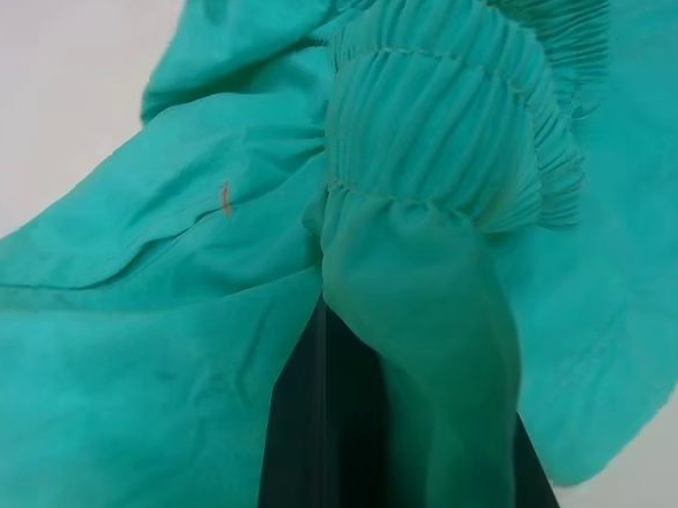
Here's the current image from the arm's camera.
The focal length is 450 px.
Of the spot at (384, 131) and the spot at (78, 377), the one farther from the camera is the spot at (78, 377).
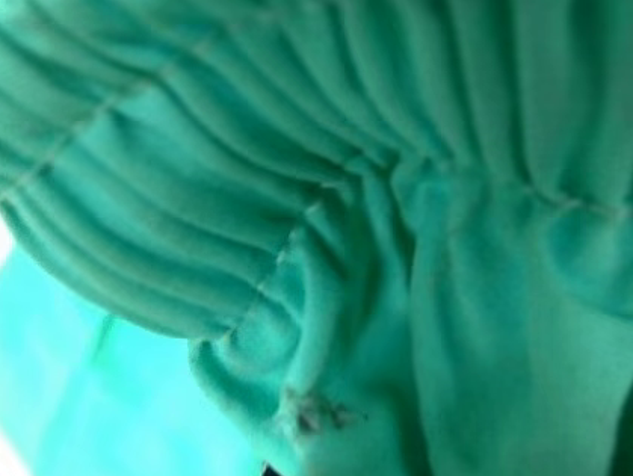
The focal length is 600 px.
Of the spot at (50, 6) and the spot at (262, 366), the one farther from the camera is the spot at (262, 366).
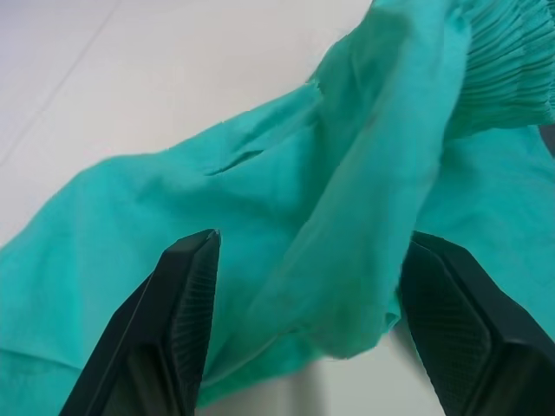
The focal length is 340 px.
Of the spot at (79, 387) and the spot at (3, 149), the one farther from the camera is the spot at (3, 149).
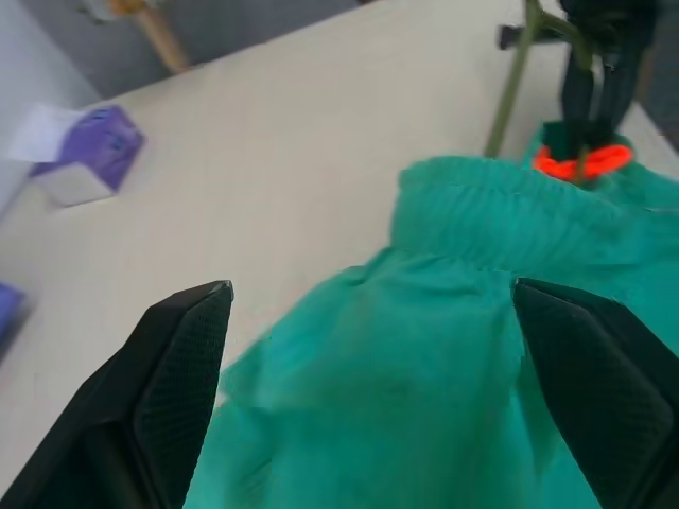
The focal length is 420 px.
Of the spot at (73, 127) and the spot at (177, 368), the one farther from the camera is the spot at (73, 127).
